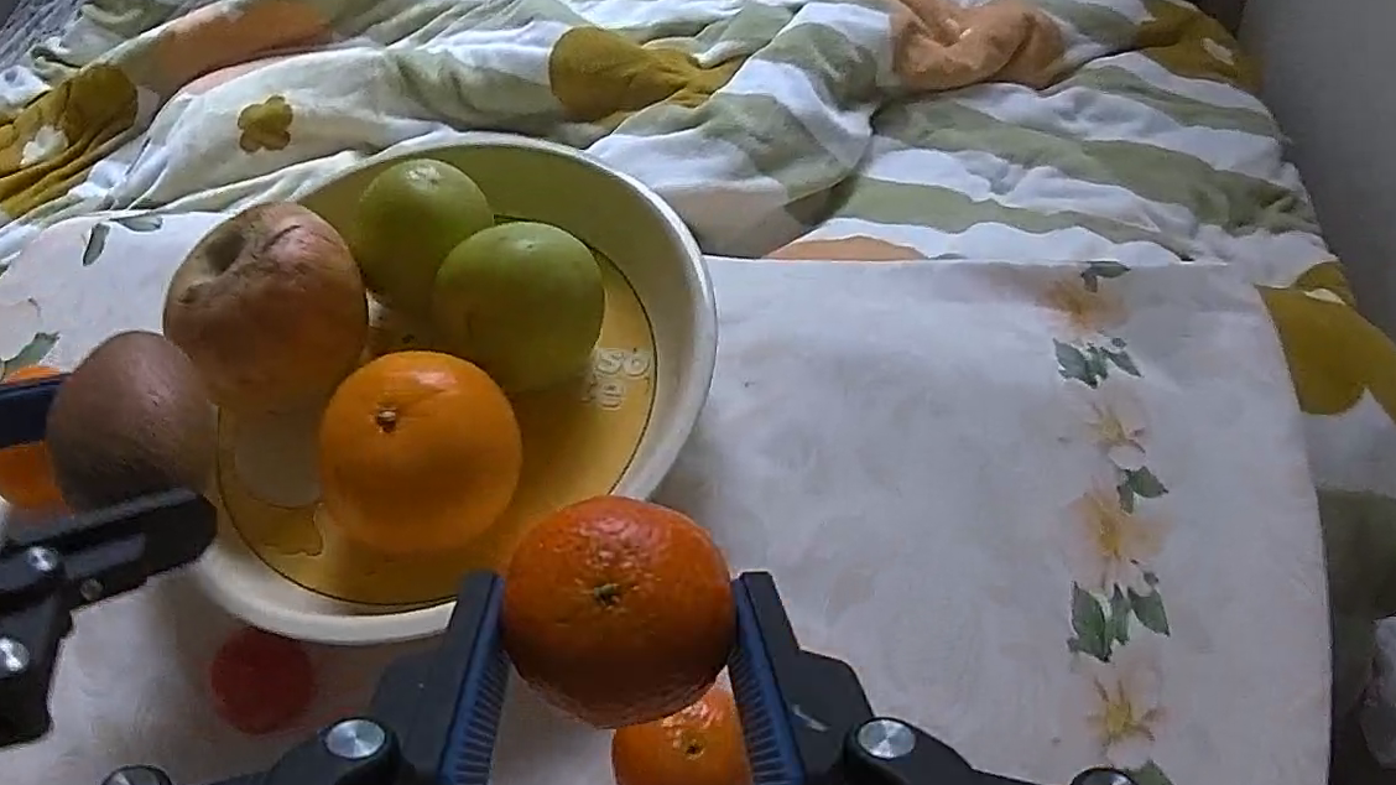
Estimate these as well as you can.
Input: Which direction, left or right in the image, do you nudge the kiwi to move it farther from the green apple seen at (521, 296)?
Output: left
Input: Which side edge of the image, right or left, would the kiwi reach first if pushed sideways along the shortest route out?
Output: left
